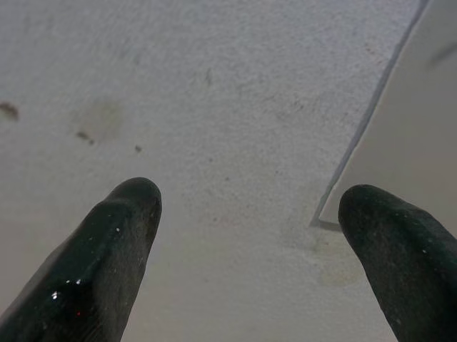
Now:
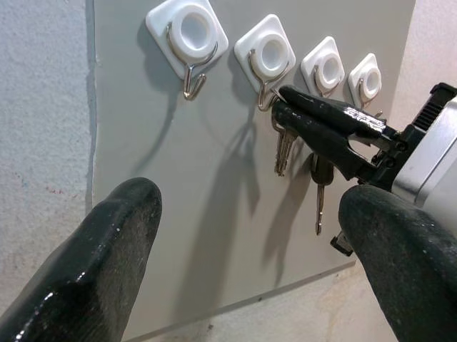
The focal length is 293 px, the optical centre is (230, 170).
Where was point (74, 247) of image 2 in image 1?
on the gripper
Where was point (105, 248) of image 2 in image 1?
on the gripper
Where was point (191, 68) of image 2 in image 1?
out of view
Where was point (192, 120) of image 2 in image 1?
out of view
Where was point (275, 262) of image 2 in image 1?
out of view
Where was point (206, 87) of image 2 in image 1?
out of view
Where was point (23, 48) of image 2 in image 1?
out of view
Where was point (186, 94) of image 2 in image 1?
out of view
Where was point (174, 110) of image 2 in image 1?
out of view
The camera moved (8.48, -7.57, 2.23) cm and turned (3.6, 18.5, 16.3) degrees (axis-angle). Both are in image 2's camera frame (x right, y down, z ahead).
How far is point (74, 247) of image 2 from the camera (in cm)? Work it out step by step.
Same point in image 1: it moves with the camera, so can't triangulate
Estimated depth ~ 6.0 cm
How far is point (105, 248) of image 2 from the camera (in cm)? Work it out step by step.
Same point in image 1: it moves with the camera, so can't triangulate
Estimated depth ~ 6.0 cm
